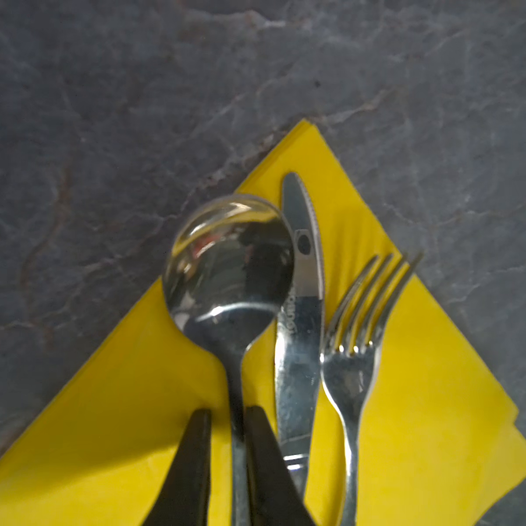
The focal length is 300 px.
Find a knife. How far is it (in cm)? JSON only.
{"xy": [300, 314], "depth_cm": 8.8}
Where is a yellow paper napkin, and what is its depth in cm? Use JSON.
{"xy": [446, 453], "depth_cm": 12.5}
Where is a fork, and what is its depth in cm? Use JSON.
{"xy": [350, 360], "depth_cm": 9.9}
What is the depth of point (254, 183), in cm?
8.0
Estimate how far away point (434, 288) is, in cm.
10.4
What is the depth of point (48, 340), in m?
0.080
